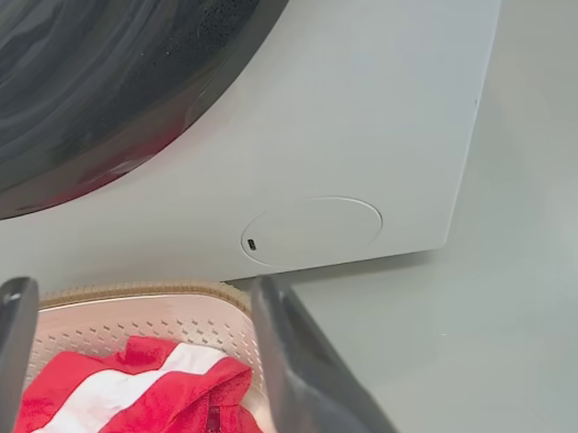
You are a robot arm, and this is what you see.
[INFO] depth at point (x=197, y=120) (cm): 32.8
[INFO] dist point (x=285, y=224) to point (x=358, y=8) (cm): 17.6
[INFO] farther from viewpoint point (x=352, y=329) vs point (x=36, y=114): point (x=352, y=329)
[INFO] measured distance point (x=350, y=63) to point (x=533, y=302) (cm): 28.4
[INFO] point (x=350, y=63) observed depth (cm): 31.7
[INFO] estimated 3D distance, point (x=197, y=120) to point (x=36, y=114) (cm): 9.3
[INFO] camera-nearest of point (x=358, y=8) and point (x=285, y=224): point (x=358, y=8)
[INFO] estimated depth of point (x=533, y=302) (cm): 48.9
